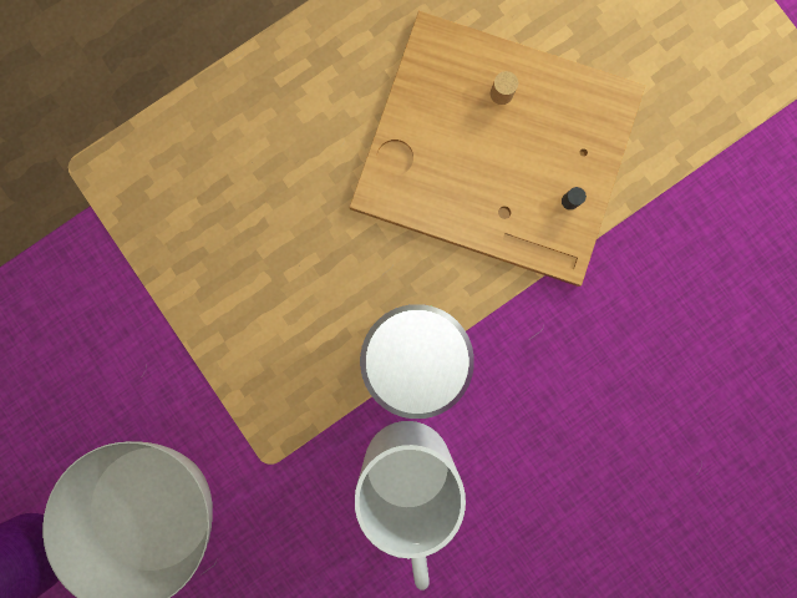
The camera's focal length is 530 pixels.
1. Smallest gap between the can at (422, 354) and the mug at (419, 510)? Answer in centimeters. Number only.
1.9
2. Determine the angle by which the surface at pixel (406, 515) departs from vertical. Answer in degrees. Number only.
0
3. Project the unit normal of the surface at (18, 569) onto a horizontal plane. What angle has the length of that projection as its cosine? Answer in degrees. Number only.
0
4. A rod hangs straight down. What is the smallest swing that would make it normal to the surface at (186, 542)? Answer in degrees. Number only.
0
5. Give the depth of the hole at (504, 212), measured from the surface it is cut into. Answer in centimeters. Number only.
0.7
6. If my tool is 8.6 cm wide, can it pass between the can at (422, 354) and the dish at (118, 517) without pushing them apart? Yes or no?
yes
